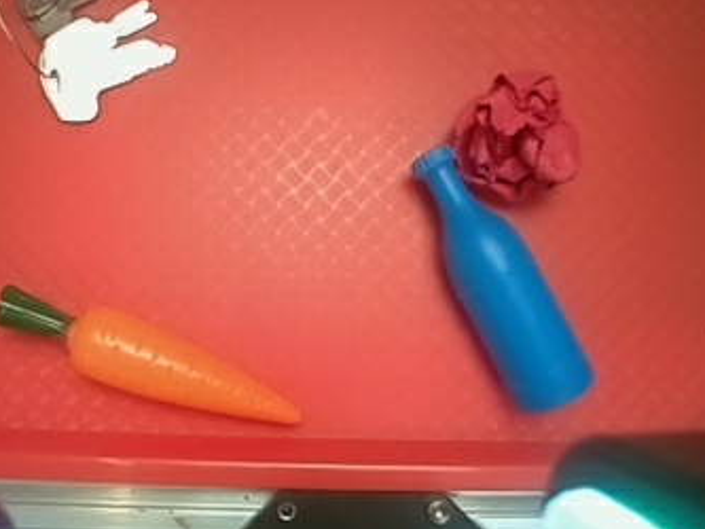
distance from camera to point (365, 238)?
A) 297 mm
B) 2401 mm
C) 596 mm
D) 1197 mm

A) 297 mm

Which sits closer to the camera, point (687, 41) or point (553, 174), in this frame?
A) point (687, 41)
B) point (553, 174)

B) point (553, 174)

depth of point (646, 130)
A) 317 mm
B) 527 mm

A) 317 mm

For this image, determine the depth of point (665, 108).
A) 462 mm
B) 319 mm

B) 319 mm

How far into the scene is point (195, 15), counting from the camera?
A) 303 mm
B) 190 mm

A) 303 mm

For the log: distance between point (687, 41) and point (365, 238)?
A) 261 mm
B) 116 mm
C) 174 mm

C) 174 mm

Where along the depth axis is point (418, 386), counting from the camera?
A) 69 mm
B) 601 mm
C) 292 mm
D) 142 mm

C) 292 mm

